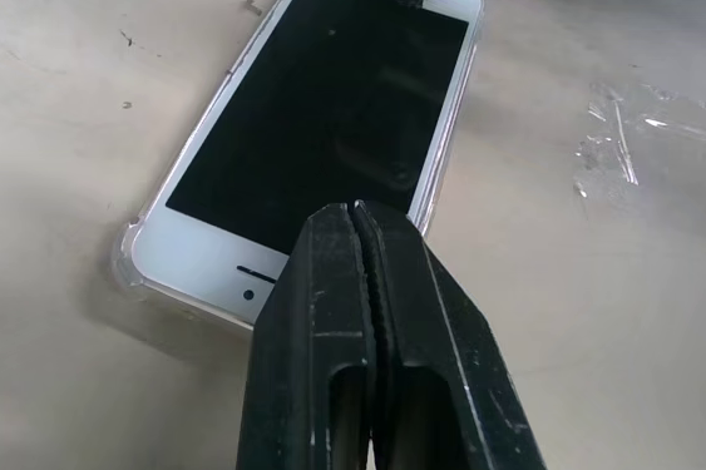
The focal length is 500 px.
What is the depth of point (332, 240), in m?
0.079
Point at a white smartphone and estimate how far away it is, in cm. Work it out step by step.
Pixel: (334, 109)
Edge pixels: (222, 84), (430, 209)
Apparent size = √((430 - 222)² + (209 - 84)²) = 243 px
True size ≈ 6.1 cm
Depth = focal length × true size / apparent size = 500 × 6.1 / 243 = 12.6 cm
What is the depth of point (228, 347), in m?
0.098
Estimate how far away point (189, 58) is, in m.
0.134
